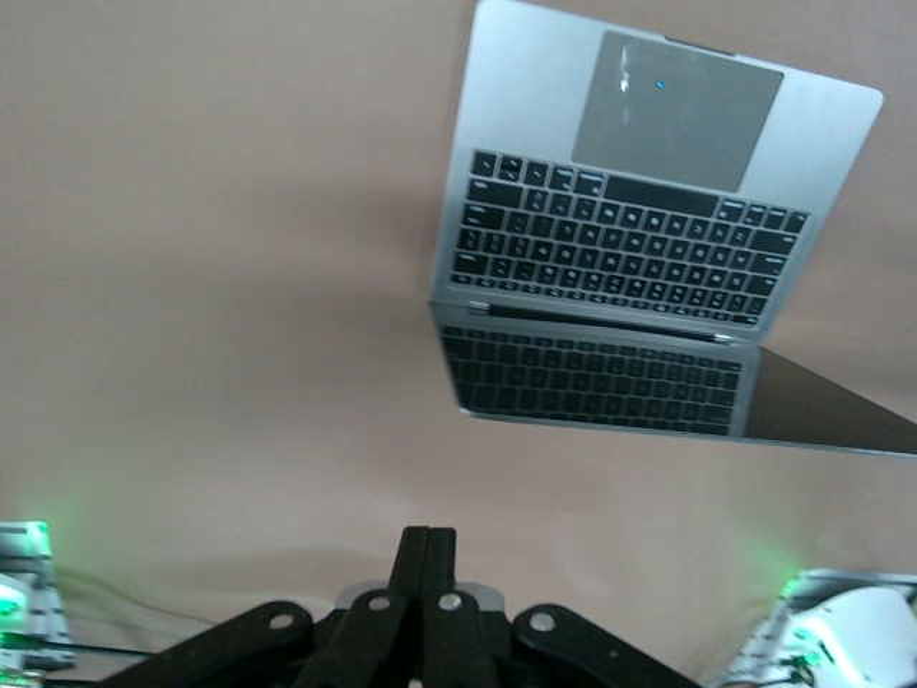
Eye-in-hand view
width of the black keyboard @ <552, 230> (centimetres): 10
3D dist the black keyboard @ <552, 230> to the laptop @ <645, 182> (centimetres): 8
